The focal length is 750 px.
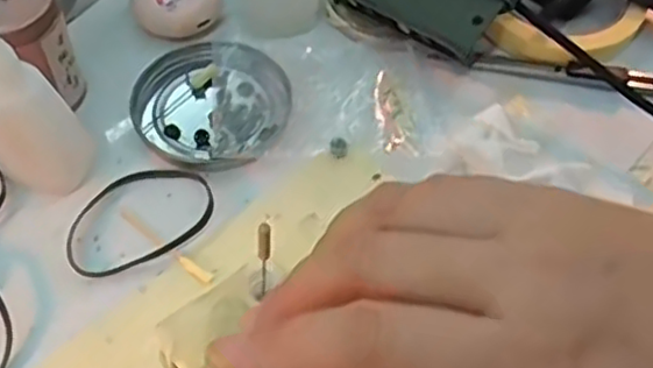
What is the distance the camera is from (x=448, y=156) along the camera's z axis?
36.4cm

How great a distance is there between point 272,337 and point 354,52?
247mm

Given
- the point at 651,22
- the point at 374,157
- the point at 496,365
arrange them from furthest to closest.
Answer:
the point at 651,22
the point at 374,157
the point at 496,365

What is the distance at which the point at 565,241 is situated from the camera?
18.8 centimetres

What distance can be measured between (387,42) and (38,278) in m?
0.22

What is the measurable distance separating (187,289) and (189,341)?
0.06 metres

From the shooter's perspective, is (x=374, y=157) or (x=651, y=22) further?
(x=651, y=22)

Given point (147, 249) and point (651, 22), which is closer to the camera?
point (147, 249)

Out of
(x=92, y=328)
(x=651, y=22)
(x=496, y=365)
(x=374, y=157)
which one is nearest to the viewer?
(x=496, y=365)

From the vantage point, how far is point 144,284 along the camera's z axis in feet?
1.09

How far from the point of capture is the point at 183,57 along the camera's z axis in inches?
15.80

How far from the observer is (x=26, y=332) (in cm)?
32.0

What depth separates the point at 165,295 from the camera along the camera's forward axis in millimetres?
329

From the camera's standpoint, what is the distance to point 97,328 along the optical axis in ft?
1.05

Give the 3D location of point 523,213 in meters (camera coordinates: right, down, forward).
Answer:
(0.051, 0.008, 0.194)

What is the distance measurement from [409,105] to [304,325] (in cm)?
22.2

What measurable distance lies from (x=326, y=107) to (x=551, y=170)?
0.376 ft

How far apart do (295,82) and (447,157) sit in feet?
0.29

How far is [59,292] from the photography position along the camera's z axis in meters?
0.33

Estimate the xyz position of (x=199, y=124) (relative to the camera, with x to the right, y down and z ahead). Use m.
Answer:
(-0.064, -0.030, 0.381)

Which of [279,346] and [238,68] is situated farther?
[238,68]

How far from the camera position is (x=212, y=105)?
0.39 meters

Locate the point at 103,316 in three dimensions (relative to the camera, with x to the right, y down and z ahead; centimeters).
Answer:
(-9.6, 5.7, 32.5)
